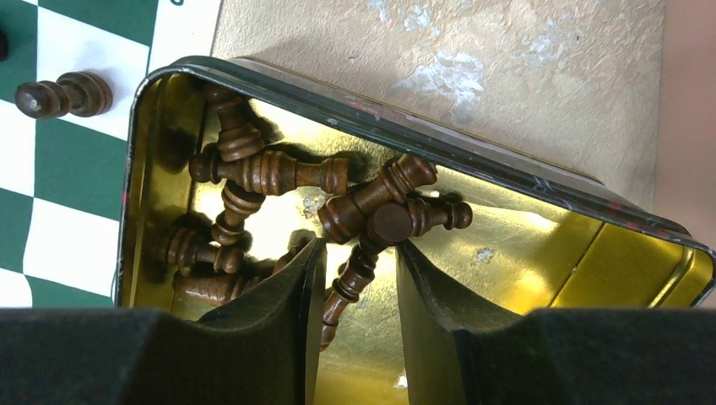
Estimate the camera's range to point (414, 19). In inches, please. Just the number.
5.0

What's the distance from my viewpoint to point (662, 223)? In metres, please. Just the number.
0.109

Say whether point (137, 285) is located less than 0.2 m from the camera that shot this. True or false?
true

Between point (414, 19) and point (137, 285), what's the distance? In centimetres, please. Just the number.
13.0

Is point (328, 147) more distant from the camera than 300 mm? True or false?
false

